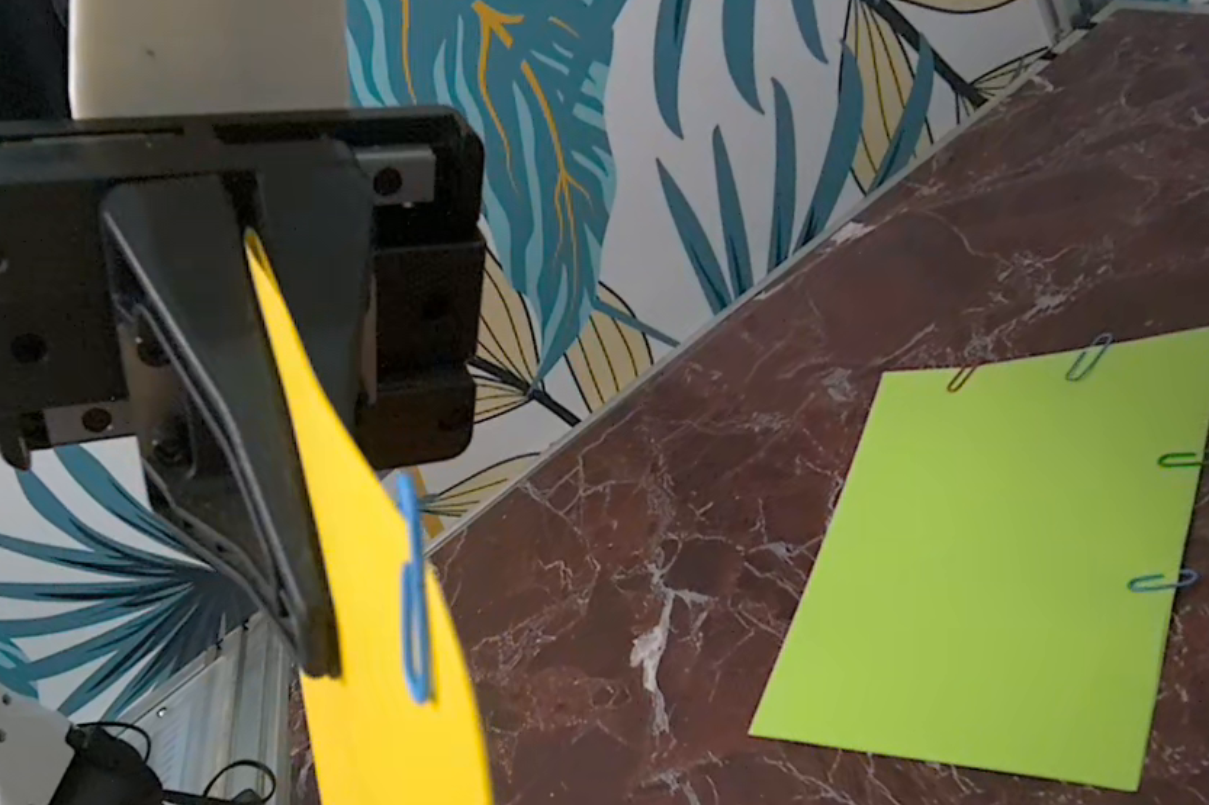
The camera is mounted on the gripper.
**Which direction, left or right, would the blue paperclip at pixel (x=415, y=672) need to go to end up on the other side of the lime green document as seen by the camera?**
Right.

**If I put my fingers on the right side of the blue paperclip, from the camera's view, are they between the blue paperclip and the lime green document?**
Yes.

